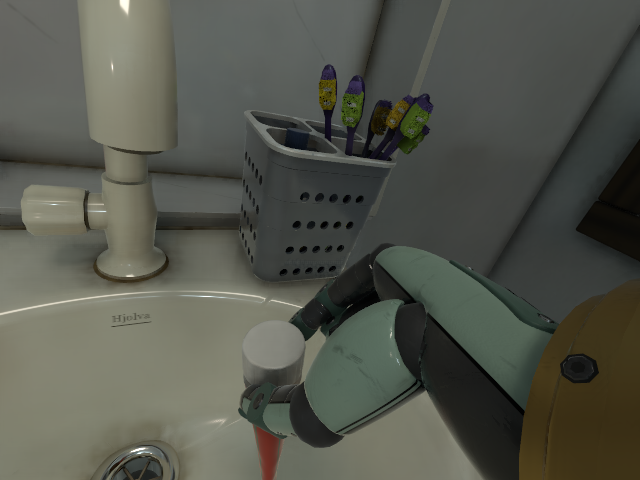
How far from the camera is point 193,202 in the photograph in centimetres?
35.3

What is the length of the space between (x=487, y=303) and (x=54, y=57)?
43.3 centimetres

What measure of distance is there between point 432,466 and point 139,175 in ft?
0.95

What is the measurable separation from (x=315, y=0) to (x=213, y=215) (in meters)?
0.29

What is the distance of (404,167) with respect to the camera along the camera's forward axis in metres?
0.42

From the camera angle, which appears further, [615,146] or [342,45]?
[615,146]

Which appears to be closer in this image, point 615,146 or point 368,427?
point 368,427

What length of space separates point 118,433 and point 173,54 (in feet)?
1.03

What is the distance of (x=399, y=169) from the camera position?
42.3 centimetres

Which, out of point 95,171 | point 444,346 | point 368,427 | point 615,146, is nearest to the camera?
point 444,346

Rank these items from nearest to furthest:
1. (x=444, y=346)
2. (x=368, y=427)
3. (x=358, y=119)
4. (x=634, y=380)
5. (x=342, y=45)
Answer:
1. (x=634, y=380)
2. (x=444, y=346)
3. (x=358, y=119)
4. (x=368, y=427)
5. (x=342, y=45)

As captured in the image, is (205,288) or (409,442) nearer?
(409,442)

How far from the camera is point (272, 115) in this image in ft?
0.98

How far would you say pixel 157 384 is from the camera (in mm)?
283

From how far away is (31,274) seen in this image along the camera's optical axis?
0.772 ft

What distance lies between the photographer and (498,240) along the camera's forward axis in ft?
2.06

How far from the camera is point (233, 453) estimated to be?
0.28 m

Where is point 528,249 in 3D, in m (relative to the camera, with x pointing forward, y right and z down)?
(0.611, 0.412, 0.019)

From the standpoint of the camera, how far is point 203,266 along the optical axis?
0.957ft

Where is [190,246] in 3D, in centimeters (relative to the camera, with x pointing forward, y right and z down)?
(31.4, -13.2, 0.7)

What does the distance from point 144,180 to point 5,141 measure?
0.22m

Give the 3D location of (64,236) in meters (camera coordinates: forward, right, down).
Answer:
(0.282, -0.233, -0.003)

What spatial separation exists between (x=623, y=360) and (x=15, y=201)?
391mm
